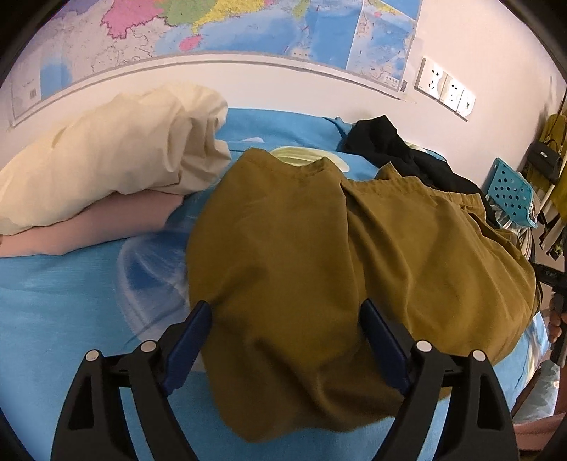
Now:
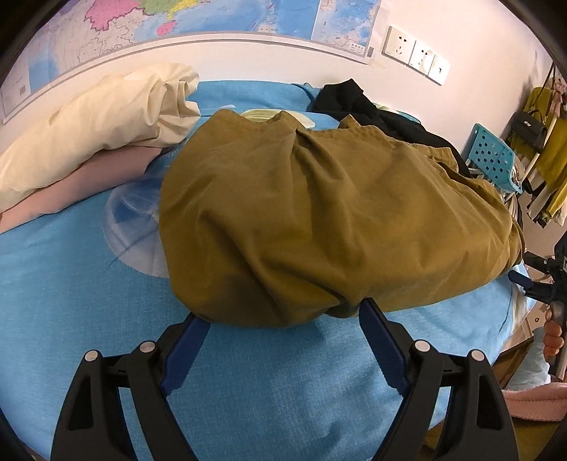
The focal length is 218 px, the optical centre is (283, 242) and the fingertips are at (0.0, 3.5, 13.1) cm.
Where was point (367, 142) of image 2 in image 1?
[409, 198]
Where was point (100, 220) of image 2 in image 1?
[111, 279]
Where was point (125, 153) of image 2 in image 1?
[140, 198]
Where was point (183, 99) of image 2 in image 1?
[213, 140]
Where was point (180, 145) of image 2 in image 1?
[206, 191]
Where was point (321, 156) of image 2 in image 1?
[368, 220]
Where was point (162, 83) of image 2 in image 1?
[185, 114]
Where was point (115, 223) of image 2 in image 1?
[130, 290]
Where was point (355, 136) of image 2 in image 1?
[397, 190]
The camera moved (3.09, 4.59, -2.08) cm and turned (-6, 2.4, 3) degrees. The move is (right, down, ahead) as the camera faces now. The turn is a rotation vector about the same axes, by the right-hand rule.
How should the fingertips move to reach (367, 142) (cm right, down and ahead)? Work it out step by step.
Match in image 1: (409, 198)
Lens distortion: too large to triangulate
Estimated depth ≈ 23.2 cm
Right of the camera ≈ 10.2 cm
Down from the camera ≈ -12.1 cm
From the fingertips = (right, down, depth) − fingertips = (10.2, -12.1, 23.2) − (0.0, 3.5, 13.1) = (10.2, -15.6, 10.1) cm
Between the fingers? no
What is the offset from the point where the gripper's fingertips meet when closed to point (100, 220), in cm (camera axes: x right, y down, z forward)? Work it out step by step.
Match in image 1: (111, 279)
Lens distortion: too large to triangulate
Estimated depth ≈ 15.5 cm
Right of the camera ≈ -17.8 cm
Down from the camera ≈ -2.1 cm
From the fingertips = (right, down, depth) − fingertips = (-17.8, -2.1, 15.5) − (0.0, 3.5, 13.1) = (-17.8, -5.6, 2.4) cm
Between the fingers? no
